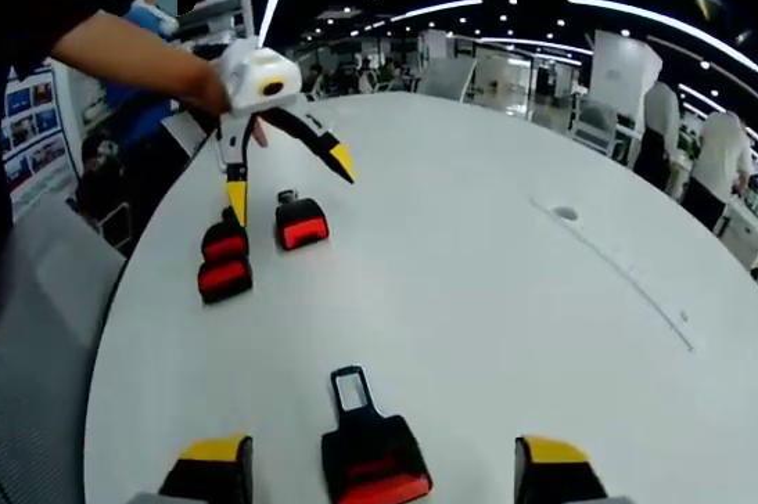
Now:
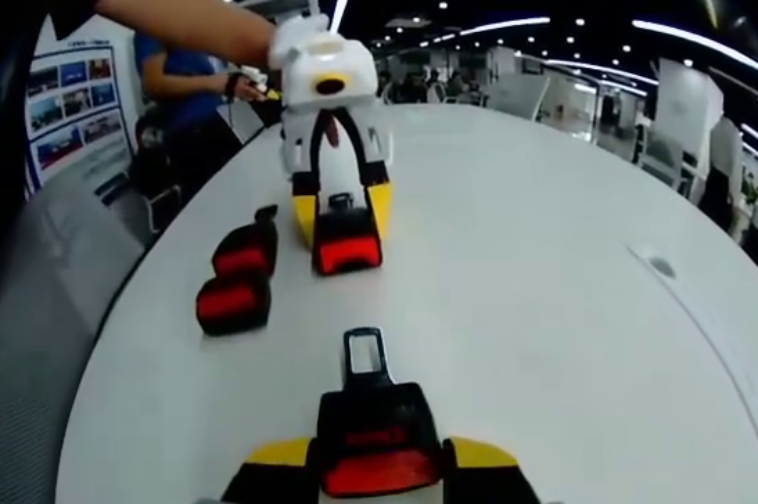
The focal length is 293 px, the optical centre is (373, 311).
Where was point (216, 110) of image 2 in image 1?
[162, 122]
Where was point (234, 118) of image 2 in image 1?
[179, 130]
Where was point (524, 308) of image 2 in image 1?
[441, 251]
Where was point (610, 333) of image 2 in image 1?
[514, 261]
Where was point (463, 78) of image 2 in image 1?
[395, 63]
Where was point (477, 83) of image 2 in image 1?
[408, 67]
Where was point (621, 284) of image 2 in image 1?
[527, 228]
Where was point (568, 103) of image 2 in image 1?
[502, 77]
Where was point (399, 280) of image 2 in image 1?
[346, 245]
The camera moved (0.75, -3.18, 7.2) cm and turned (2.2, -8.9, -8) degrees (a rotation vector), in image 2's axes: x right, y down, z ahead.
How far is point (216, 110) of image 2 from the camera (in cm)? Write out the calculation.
In image 1: (162, 122)
Lens distortion: too large to triangulate
Depth ≈ 74.7 cm
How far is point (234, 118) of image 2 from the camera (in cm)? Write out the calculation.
In image 1: (179, 130)
Lens distortion: too large to triangulate
Depth ≈ 86.1 cm
